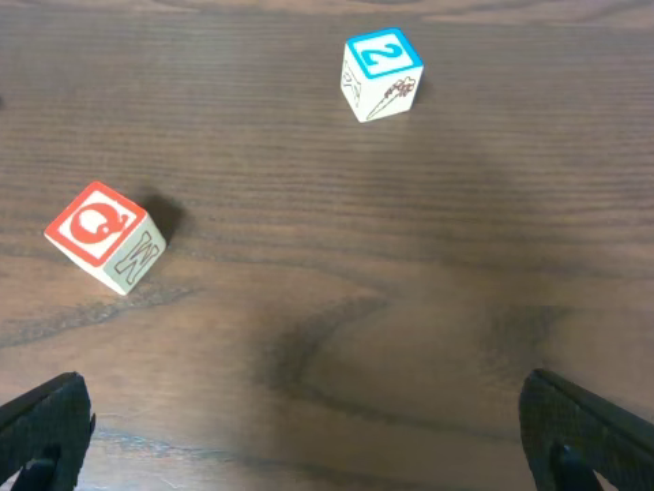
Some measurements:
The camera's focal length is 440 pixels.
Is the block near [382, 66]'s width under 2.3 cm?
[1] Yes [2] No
[2]
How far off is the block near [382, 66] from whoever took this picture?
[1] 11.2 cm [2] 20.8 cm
[2]
